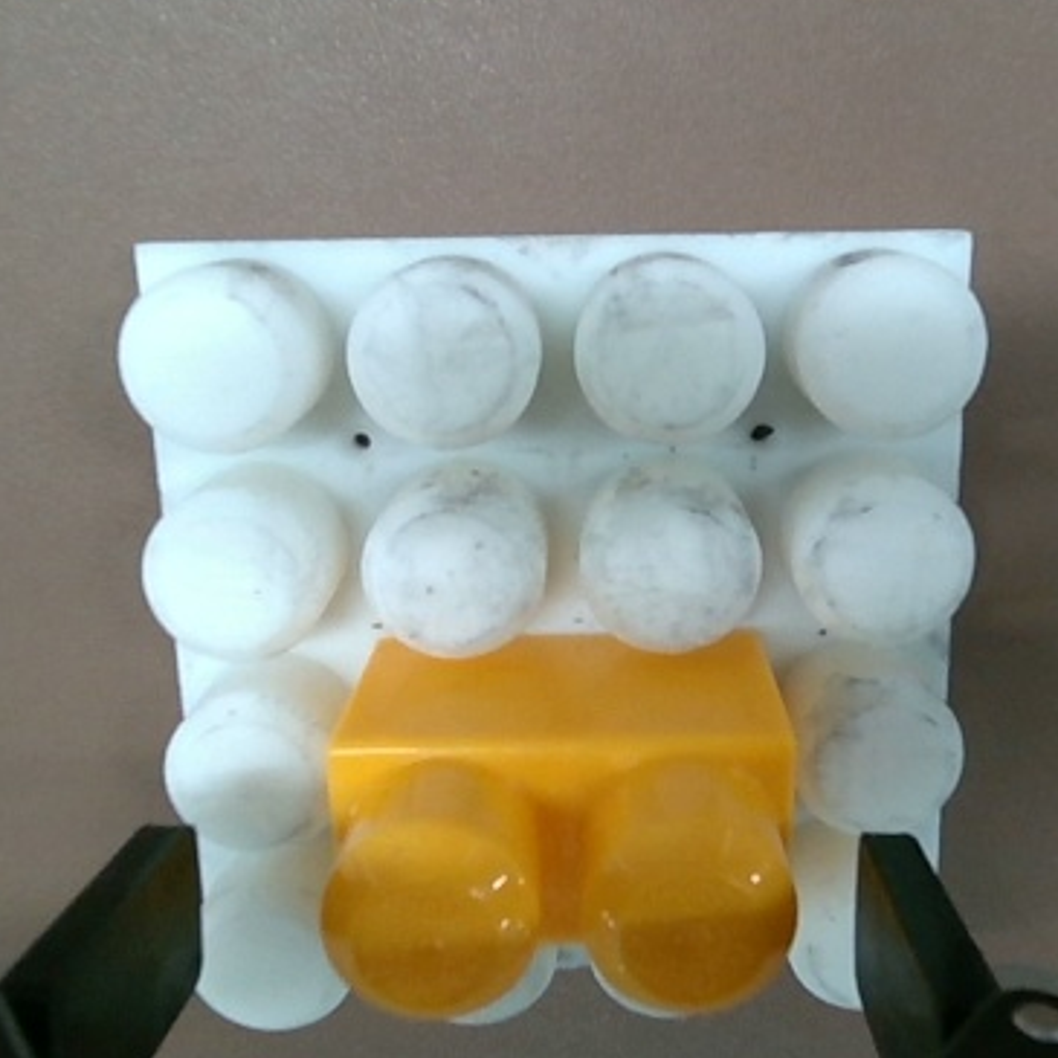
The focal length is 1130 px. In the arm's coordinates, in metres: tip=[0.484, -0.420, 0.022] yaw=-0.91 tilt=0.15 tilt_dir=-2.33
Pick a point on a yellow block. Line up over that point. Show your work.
Yellow block: at (546, 789)
Where the gripper would land: (532, 857)
Gap right in the picture ≈ 0.003 m
Gap up in the picture ≈ 0.018 m
Picture right, in the arm's axes = (cos(yaw), sin(yaw)) = (cos(-0.91), sin(-0.91)) = (0.614, -0.790)
Picture up, in the arm's axes = (-sin(yaw), cos(yaw)) = (0.790, 0.614)
Move = gap right * picture right + gap up * picture up = 0.003 * (0.614, -0.790) + 0.018 * (0.790, 0.614) = (0.016, 0.009) m
Goal = tip + move = (0.484, -0.420) + (0.016, 0.009) = (0.500, -0.411) m
Distance to move = sqrt(0.016^2 + 0.009^2) = 0.018 m
Lined up to begin with (within 0.02 m)? 0.018 < 0.02, so yes
